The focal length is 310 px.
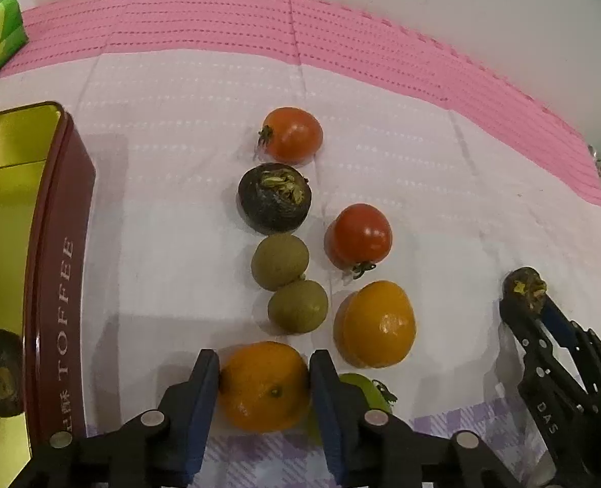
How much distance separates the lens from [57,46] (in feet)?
0.558

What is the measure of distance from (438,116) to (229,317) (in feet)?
0.796

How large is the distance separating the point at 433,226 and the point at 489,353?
3.74 inches

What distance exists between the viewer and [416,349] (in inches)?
6.32

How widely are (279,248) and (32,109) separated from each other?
137 millimetres

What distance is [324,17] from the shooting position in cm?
25.9

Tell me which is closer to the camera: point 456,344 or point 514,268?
point 456,344

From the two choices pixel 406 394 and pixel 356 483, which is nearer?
pixel 356 483

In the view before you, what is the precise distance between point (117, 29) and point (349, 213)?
0.249 m

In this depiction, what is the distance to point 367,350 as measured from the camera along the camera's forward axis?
12.9 centimetres

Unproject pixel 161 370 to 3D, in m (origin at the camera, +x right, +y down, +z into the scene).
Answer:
(-0.061, 0.055, 0.120)

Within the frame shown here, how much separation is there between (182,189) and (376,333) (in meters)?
0.118

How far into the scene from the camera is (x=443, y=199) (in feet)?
0.680

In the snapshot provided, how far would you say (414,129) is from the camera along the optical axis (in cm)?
22.6

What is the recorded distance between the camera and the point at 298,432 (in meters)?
0.127

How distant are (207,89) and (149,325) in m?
0.151

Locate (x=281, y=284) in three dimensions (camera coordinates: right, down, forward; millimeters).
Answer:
(-8, 18, 137)

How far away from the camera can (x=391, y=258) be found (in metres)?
0.175

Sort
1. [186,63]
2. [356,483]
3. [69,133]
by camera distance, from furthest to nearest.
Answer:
[186,63] > [69,133] > [356,483]

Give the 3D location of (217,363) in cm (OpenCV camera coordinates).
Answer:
(-3.1, 4.4, 10.8)

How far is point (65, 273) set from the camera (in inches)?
4.08

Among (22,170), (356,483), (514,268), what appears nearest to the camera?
(356,483)

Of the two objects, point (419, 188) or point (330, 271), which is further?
point (419, 188)
